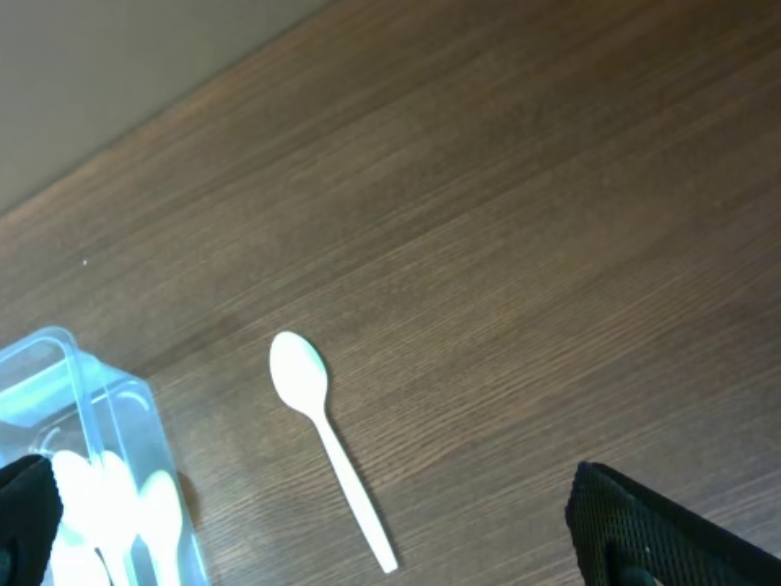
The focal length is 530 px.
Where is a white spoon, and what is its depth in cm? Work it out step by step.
Pixel: (160, 511)
Opposite edges: (139, 528), (181, 528)
Size in the image = 181 - 139 = 42 px
Actual size ~ 2.8 cm
Distance = focal length * actual size / size in the image = 530 * 2.8 / 42 = 35.3 cm
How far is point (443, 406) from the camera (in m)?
0.337
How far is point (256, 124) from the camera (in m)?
0.463
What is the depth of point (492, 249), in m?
0.364
